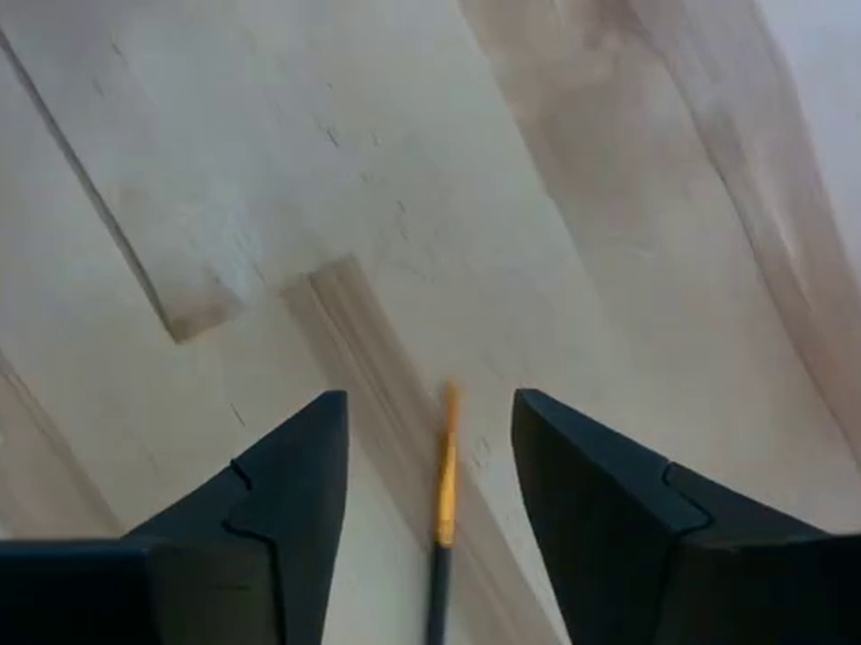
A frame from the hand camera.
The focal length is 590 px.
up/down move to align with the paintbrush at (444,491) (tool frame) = 1 inch down
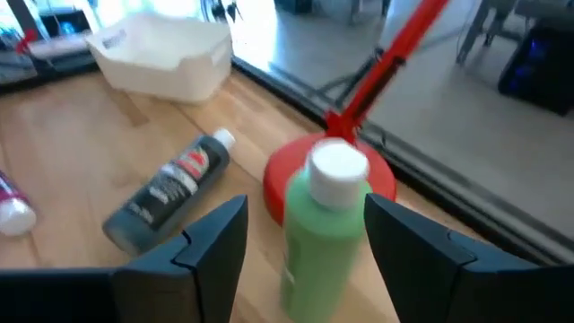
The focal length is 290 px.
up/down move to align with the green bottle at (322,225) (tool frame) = 1 inch down
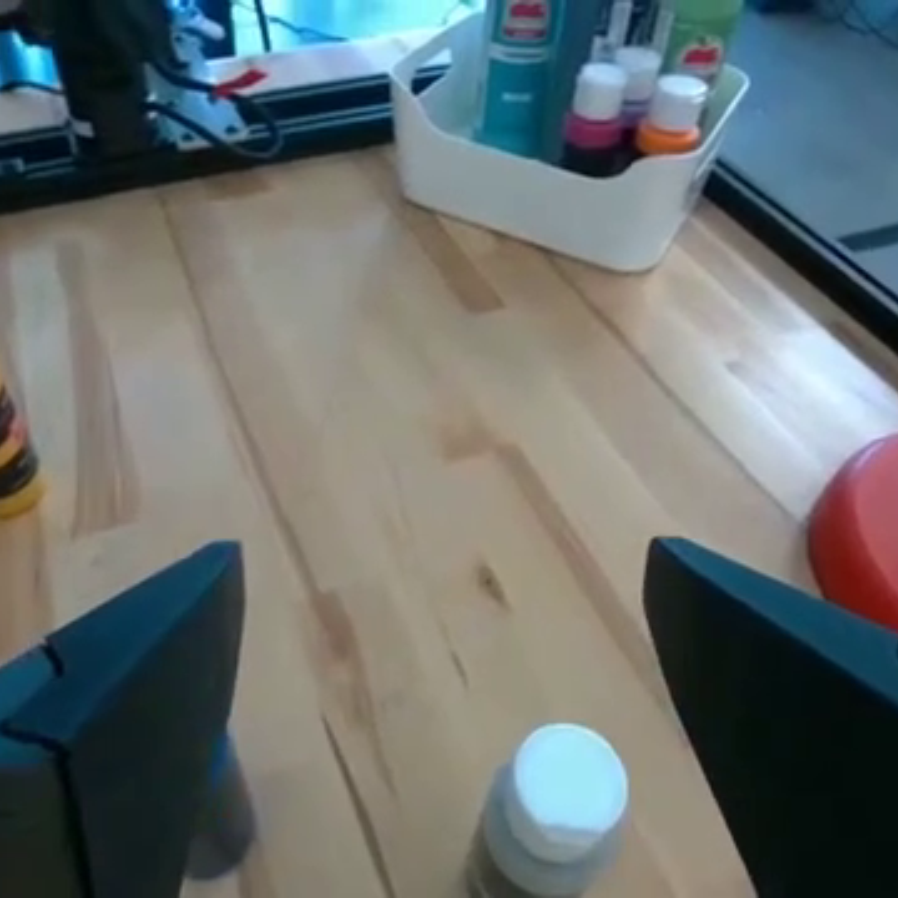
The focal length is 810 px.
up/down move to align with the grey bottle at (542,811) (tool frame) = 3 inches down
